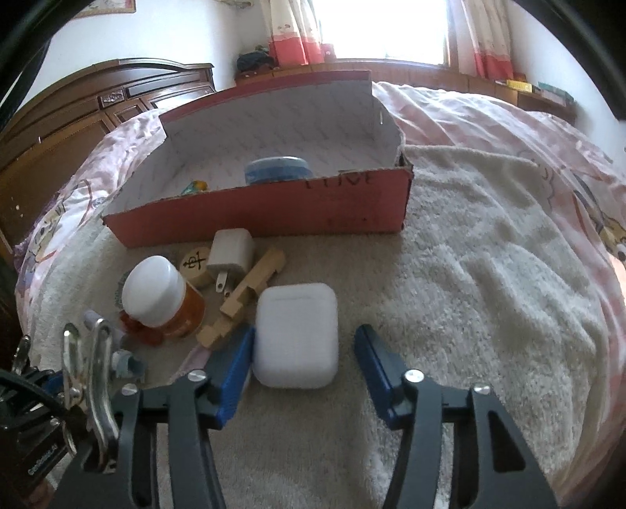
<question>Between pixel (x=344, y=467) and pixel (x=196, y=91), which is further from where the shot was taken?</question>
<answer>Pixel (x=196, y=91) is farther.</answer>
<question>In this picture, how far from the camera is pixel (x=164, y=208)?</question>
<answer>It's about 15.5 cm away.</answer>
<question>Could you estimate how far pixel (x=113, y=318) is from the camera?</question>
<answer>I'd estimate 15.7 cm.</answer>
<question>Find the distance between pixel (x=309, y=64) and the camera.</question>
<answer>Roughly 164.4 cm from the viewpoint.</answer>
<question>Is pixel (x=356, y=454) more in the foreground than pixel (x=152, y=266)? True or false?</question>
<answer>True.</answer>
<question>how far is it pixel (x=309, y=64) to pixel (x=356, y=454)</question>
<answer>The distance is about 252.8 cm.</answer>
